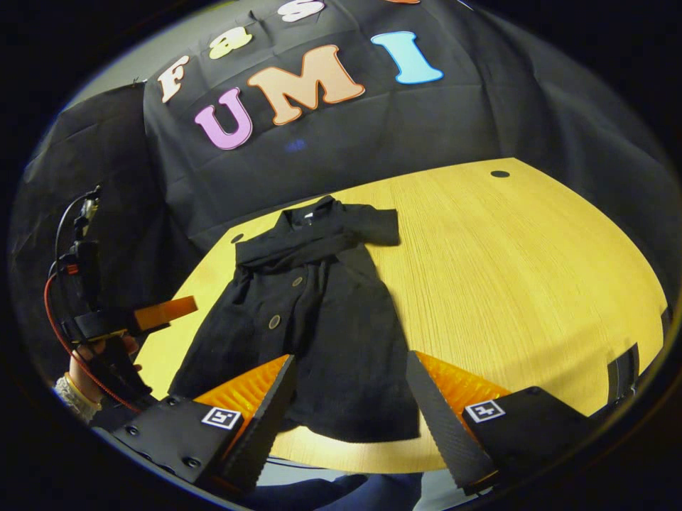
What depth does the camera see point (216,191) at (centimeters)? Approximately 97.4 centimeters.
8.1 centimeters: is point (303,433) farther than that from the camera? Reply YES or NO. YES
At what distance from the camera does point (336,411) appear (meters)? It's 0.184 meters away.
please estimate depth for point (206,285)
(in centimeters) It's 52.4 centimeters away.
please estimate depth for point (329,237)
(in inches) Point (329,237) sits about 16.3 inches away.
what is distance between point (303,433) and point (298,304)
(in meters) Roughly 0.197 meters in a straight line.
